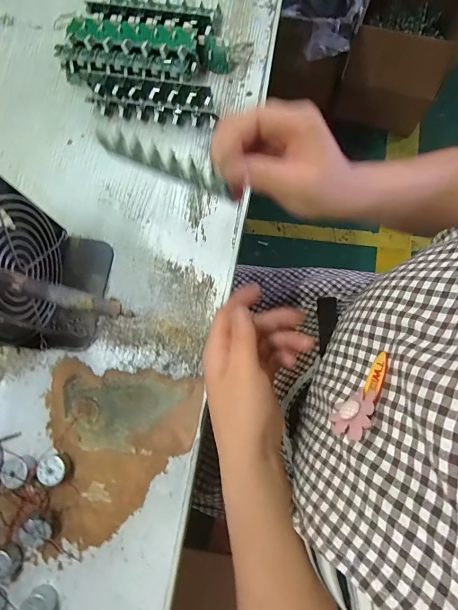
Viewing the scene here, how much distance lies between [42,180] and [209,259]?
198 mm

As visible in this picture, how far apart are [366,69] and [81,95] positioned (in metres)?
0.919

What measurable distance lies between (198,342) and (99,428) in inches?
4.62

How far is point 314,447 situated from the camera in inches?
9.86

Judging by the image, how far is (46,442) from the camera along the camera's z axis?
0.300 meters

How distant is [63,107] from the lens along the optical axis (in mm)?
371

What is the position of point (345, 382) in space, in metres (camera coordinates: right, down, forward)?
(0.088, 0.059, 0.254)

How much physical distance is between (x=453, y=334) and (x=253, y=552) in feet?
0.651

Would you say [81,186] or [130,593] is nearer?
[130,593]

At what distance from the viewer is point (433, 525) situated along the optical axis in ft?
0.541

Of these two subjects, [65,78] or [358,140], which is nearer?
[65,78]

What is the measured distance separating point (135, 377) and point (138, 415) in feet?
0.112

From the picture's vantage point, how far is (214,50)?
0.357 metres

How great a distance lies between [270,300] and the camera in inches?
20.70

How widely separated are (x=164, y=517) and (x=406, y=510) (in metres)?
0.195

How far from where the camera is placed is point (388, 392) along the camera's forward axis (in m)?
0.217

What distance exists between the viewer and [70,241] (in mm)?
336

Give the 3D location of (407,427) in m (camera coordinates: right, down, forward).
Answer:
(0.104, 0.071, 0.195)

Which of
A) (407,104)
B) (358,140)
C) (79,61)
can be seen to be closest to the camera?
(79,61)

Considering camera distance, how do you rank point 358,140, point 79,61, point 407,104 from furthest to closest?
point 358,140, point 407,104, point 79,61

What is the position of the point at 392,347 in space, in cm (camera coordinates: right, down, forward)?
(11.1, 2.9, 22.8)

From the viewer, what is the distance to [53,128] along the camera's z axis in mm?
367

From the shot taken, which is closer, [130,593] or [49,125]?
[130,593]
